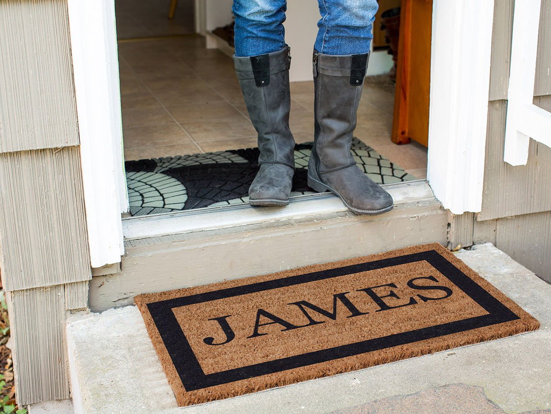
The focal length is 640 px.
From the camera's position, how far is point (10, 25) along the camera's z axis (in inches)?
52.8

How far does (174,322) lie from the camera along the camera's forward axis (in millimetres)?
1547

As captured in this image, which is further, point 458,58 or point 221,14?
point 221,14

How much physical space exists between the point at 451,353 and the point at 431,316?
0.13m

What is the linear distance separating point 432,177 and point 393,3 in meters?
1.57

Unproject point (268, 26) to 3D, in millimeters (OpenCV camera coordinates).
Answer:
(-18, -480, 1698)

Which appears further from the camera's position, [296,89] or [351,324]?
[296,89]

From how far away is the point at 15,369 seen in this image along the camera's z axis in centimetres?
160

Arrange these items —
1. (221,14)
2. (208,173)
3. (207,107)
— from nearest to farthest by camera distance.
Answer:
(208,173) → (207,107) → (221,14)

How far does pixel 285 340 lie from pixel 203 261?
342 millimetres

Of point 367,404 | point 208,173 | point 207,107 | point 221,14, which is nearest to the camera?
point 367,404

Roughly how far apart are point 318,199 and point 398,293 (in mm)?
351

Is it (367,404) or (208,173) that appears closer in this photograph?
(367,404)

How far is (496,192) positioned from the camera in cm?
187

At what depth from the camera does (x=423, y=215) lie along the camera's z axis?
1.84 m

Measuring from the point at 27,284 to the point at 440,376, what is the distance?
0.98 metres

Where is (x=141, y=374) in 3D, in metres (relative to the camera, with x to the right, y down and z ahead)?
(-0.29, 0.37, 1.40)

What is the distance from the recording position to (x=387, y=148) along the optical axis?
230cm

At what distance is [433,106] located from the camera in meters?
1.84

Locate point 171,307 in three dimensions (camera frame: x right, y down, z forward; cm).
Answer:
(-26, 25, 161)

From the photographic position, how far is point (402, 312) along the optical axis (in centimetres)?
157

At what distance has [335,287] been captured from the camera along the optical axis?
168cm

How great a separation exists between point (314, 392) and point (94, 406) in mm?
452
